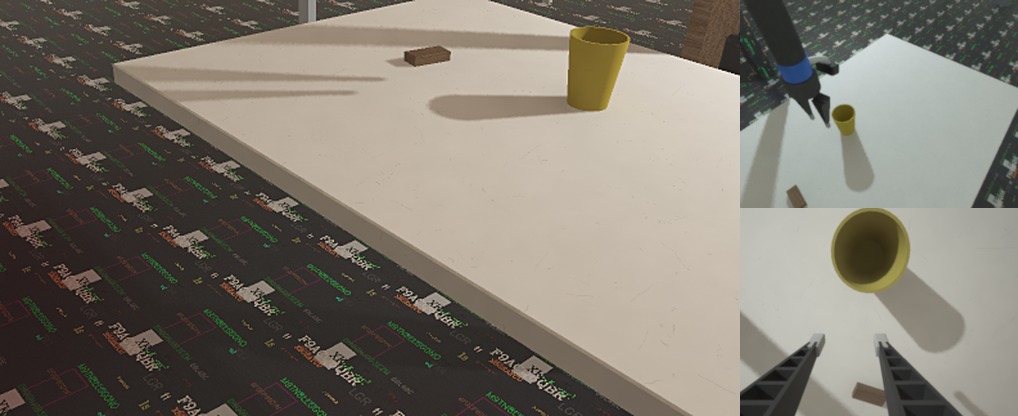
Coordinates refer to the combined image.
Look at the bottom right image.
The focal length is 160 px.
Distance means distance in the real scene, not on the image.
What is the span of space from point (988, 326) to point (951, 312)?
0.071 meters

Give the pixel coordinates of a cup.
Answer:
(870, 250)

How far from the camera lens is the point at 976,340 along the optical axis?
0.303 meters

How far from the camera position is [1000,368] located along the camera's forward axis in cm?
32.5

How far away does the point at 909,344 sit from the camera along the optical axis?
291mm

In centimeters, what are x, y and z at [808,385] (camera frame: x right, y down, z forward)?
(-14.0, 14.4, 29.3)

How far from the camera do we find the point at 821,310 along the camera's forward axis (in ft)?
0.840

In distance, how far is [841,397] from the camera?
0.309m

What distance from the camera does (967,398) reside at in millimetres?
338

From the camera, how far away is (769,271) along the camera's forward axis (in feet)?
0.757

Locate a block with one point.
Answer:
(869, 394)

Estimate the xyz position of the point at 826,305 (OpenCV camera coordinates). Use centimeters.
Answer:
(-8.9, -1.0, 25.5)

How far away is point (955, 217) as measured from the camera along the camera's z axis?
24.4 cm
